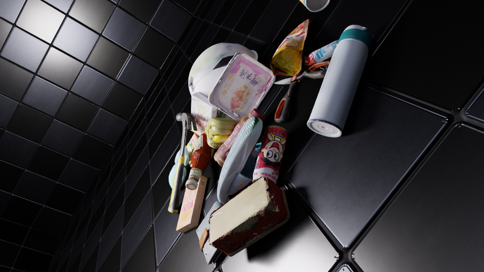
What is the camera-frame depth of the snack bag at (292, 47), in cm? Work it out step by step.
Edge pixels: (301, 23), (292, 76)
Actual size parallel to the image plane ≈ 14.3 cm
Size in pixels = √((301 − 292)² + (76 − 23)²) = 54 px
Focal length ≈ 350 px
Distance = focal length × actual size ÷ size in pixels = 350 × 14.3 ÷ 54 = 92.7 cm
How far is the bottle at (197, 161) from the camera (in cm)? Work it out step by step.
Edge pixels: (205, 134), (190, 189)
Actual size parallel to the image plane ≈ 17.5 cm
Size in pixels = √((205 − 190)² + (189 − 134)²) = 57 px
Distance = focal length × actual size ÷ size in pixels = 350 × 17.5 ÷ 57 = 107.5 cm
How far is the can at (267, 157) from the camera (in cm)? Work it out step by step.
Edge pixels: (276, 125), (264, 177)
Actual size parallel to the image plane ≈ 11.7 cm
Size in pixels = √((276 − 264)² + (177 − 125)²) = 53 px
Distance = focal length × actual size ÷ size in pixels = 350 × 11.7 ÷ 53 = 77.3 cm
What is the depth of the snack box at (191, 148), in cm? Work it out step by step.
Edge pixels: (197, 134), (188, 164)
Actual size parallel to the image plane ≈ 10.6 cm
Size in pixels = √((197 − 188)² + (164 − 134)²) = 31 px
Distance = focal length × actual size ÷ size in pixels = 350 × 10.6 ÷ 31 = 119.7 cm
